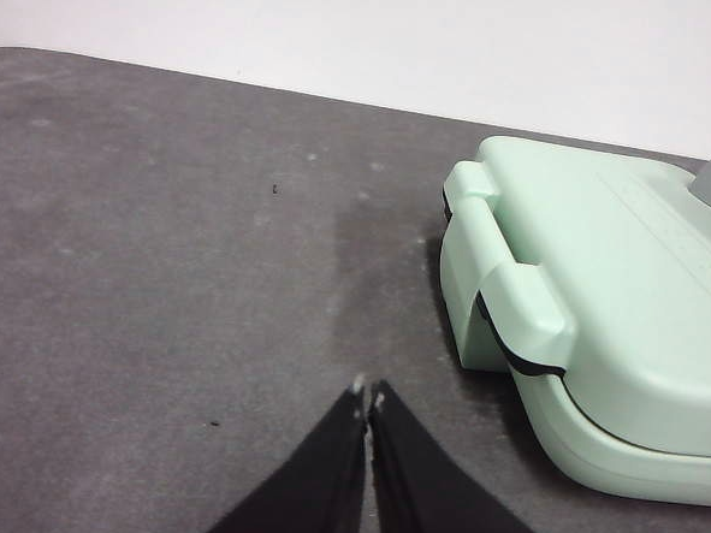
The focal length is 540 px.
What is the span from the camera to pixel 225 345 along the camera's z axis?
0.296 m

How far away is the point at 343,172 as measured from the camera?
0.508 meters

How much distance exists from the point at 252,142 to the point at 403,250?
213 mm

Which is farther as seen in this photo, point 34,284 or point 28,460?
point 34,284

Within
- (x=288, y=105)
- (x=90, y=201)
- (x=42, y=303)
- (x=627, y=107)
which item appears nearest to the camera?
(x=42, y=303)

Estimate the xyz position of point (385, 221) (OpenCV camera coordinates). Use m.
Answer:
(0.024, -0.036, 0.443)

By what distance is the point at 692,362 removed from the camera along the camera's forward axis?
0.675 feet

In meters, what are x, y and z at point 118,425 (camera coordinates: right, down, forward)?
(-0.105, 0.070, 0.245)

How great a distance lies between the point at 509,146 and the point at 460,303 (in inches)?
5.37

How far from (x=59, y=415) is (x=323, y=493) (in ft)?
0.696

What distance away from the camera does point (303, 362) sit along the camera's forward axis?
29.6cm

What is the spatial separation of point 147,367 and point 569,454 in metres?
0.201

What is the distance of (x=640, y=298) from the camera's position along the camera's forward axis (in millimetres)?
236

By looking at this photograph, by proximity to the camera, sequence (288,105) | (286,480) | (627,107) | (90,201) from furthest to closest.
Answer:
(627,107) → (288,105) → (90,201) → (286,480)

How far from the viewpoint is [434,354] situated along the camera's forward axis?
0.318m

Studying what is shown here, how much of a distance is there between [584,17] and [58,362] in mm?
664

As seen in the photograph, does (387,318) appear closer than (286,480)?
No

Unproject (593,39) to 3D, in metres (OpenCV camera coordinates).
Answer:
(0.292, -0.279, 0.667)

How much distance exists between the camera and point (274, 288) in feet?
1.137

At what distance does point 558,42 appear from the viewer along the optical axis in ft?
2.194

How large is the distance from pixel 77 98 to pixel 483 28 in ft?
1.497

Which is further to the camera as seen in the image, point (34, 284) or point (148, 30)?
point (148, 30)

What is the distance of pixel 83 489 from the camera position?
0.219m
